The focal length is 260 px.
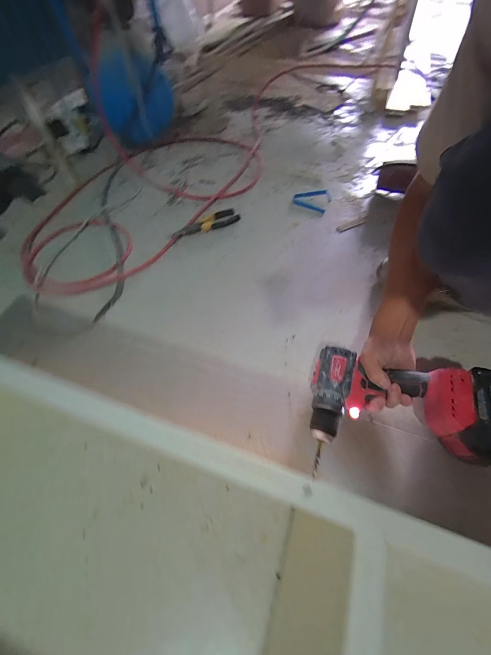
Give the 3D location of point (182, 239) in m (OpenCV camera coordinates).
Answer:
(-0.161, -0.225, 0.664)

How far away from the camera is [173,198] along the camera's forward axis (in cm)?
77.2

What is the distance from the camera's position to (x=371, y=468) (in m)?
0.394

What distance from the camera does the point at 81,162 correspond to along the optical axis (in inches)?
33.35

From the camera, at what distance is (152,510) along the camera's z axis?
368 millimetres

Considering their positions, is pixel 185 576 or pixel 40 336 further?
pixel 40 336

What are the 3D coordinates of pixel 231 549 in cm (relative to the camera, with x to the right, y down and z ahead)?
(-1.8, 29.5, 34.6)

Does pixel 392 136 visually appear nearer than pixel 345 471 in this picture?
No

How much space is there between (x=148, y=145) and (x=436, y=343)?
3.429ft

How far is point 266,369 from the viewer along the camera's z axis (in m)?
0.483

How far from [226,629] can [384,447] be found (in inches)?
12.28

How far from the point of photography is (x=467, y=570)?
0.490 feet

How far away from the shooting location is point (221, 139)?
987 millimetres

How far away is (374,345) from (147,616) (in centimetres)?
45.7

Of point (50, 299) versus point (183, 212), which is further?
point (183, 212)

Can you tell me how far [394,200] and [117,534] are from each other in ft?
3.127

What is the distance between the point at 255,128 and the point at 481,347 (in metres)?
1.055

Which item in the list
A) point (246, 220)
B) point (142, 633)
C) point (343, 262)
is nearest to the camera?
point (142, 633)

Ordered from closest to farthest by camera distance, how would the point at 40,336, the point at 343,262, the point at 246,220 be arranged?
the point at 40,336 < the point at 343,262 < the point at 246,220

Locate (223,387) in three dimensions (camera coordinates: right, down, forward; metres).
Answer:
(-0.039, 0.109, 0.470)

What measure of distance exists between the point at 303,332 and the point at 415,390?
0.208 metres

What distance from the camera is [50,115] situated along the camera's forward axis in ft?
3.385

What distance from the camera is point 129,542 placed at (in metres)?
0.351
